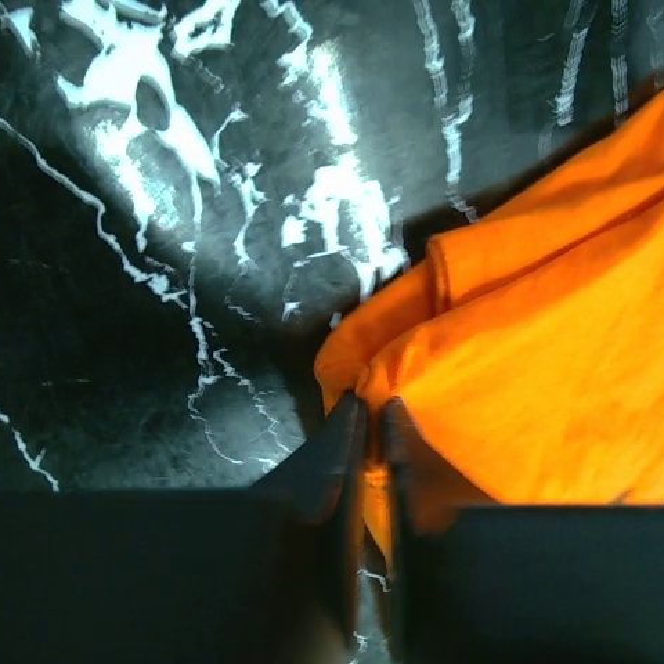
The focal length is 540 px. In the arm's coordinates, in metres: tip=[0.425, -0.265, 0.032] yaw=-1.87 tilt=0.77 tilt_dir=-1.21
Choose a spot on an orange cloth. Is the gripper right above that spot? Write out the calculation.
Orange cloth: pixel (566, 346)
Spot straight below the gripper: (339, 381)
Offset right in the picture: about 0.076 m
Offset up in the picture: about 0.000 m
Picture right, in the arm's axes = (cos(yaw), sin(yaw)) = (cos(-1.87), sin(-1.87)) = (-0.295, -0.956)
Picture up, in the arm's axes = (-sin(yaw), cos(yaw)) = (0.956, -0.295)
Move = offset right * picture right + offset up * picture up = 0.076 * (-0.295, -0.956) + 0.000 * (0.956, -0.295) = (-0.022, -0.073) m
New position = tip + move = (0.425, -0.265) + (-0.022, -0.073) = (0.403, -0.338) m
Length of the move = sqrt((-0.022)^2 + (-0.073)^2) = 0.076 m
Lined up (within 0.02 m)? 0.076 >= 0.02, so no
